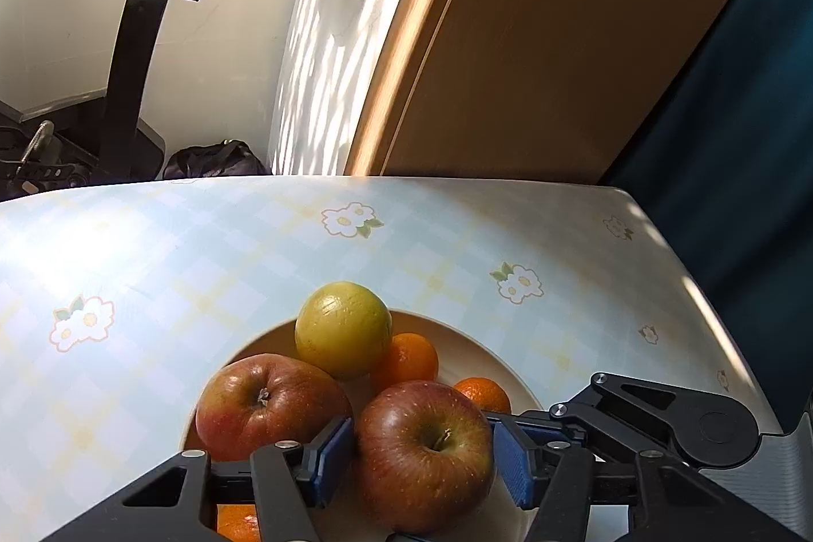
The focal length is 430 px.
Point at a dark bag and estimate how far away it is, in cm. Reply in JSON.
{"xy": [229, 158], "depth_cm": 84.3}
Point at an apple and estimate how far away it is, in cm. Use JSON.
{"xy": [425, 450], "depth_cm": 16.1}
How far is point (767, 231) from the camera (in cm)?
39.9
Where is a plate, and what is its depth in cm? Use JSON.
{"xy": [343, 522], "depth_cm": 18.6}
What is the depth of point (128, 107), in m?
0.450
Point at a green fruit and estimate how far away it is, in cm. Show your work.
Position in the image: (343, 328)
Edges: (302, 306), (385, 352)
Size in the image = √((385 - 302)² + (352 - 306)²) = 95 px
Actual size ≈ 4.4 cm
Distance = focal length · actual size / size in the image = 430 · 4.4 / 95 = 19.9 cm
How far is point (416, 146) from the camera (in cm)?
36.8
